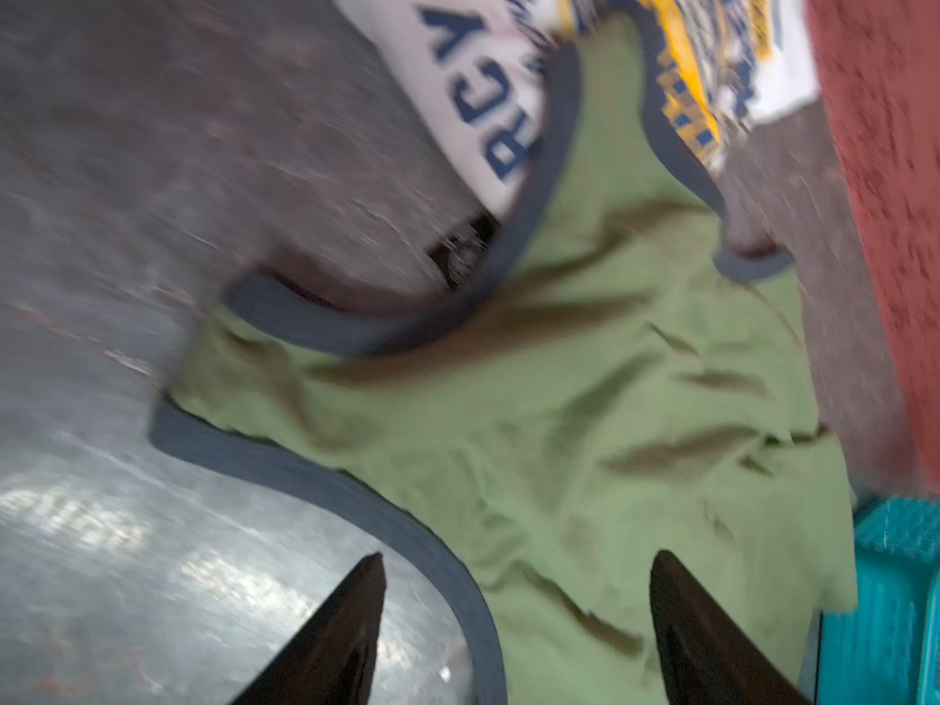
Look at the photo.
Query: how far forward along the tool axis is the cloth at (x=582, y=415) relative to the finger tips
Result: 6.0 in
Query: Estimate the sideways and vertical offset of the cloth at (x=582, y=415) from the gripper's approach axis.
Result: right: 1.8 in, down: 2.5 in
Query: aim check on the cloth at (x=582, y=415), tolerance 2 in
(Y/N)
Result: N
